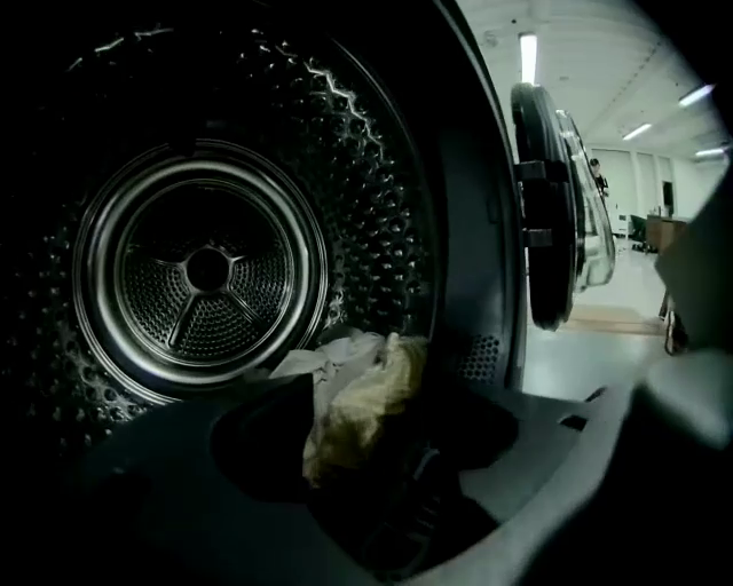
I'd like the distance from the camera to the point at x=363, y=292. Approx. 0.401 meters
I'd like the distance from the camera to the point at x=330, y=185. Approx. 0.358 meters
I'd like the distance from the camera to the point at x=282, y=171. Approx. 0.361 meters
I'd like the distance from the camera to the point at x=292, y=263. Approx. 0.434 meters
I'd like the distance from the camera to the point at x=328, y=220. Approx. 0.431 meters
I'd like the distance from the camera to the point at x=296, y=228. Approx. 0.423 meters
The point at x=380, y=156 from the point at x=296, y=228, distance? Approx. 0.280 meters
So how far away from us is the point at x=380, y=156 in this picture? Approx. 0.251 meters
